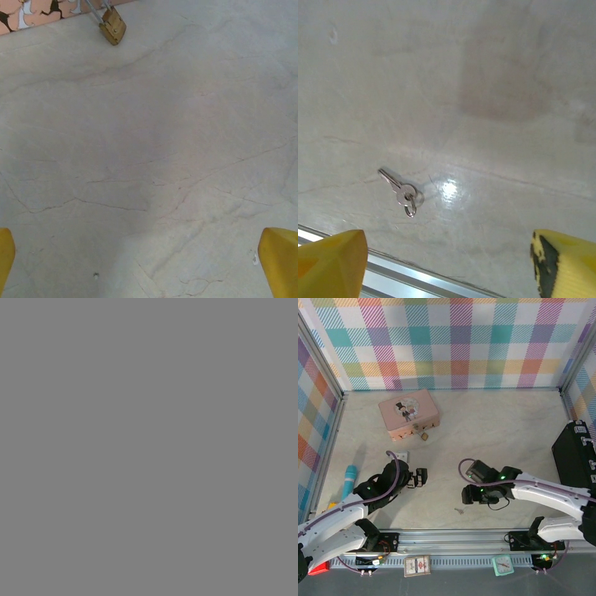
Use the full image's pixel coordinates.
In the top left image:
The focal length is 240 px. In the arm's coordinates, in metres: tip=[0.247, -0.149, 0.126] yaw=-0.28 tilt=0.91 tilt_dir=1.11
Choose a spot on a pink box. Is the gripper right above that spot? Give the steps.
Pink box: at (1, 16)
Where the gripper would land: (104, 252)
Error right in the picture ≈ -0.108 m
Error up in the picture ≈ 0.200 m
Picture right, in the arm's axes = (cos(yaw), sin(yaw)) = (cos(-0.28), sin(-0.28)) = (0.961, -0.276)
Picture up, in the arm's axes = (-sin(yaw), cos(yaw)) = (0.276, 0.961)
Move = error right · picture right + error up · picture up = -0.108 · (0.961, -0.276) + 0.200 · (0.276, 0.961) = (-0.049, 0.222) m
Goal = tip + move = (0.247, -0.149) + (-0.049, 0.222) = (0.198, 0.073) m
Distance to move = √((-0.049)² + 0.222²) = 0.227 m
Lined up (within 0.02 m)? 0.227 ≥ 0.02, so no
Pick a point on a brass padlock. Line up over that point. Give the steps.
Brass padlock: at (113, 26)
Where the gripper would land: (104, 252)
Error right in the picture ≈ -0.003 m
Error up in the picture ≈ 0.214 m
Picture right, in the arm's axes = (cos(yaw), sin(yaw)) = (cos(-0.28), sin(-0.28)) = (0.961, -0.276)
Picture up, in the arm's axes = (-sin(yaw), cos(yaw)) = (0.276, 0.961)
Move = error right · picture right + error up · picture up = -0.003 · (0.961, -0.276) + 0.214 · (0.276, 0.961) = (0.056, 0.206) m
Goal = tip + move = (0.247, -0.149) + (0.056, 0.206) = (0.303, 0.057) m
Distance to move = √(0.056² + 0.206²) = 0.213 m
Lined up to begin with (within 0.02 m)? 0.213 ≥ 0.02, so no
